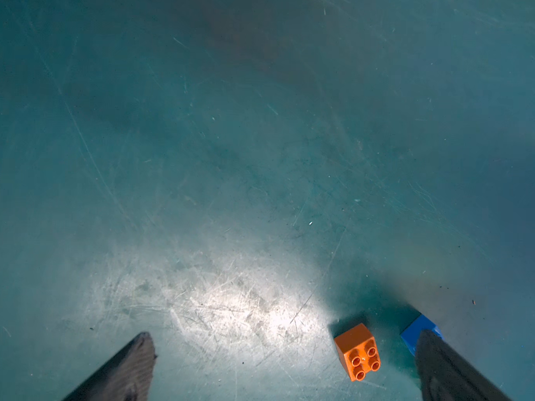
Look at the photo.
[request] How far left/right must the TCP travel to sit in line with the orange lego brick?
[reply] Right by 6.1 cm
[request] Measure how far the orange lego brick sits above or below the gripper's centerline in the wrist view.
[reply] Down by 13.5 cm
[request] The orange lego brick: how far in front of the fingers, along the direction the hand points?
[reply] Around 8.2 cm
